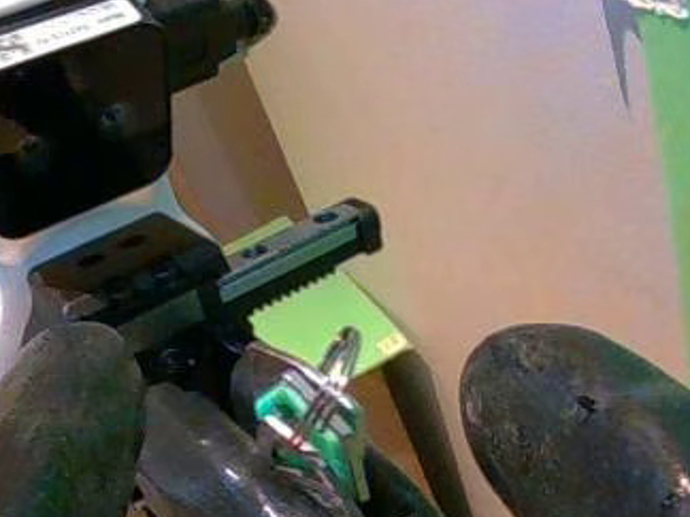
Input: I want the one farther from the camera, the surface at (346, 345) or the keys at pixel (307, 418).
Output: It's the surface at (346, 345).
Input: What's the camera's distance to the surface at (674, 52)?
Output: I'd estimate 31.1 cm.
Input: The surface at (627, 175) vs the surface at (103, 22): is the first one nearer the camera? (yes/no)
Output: no
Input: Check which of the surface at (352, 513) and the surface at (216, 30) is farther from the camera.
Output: Farther: the surface at (216, 30)
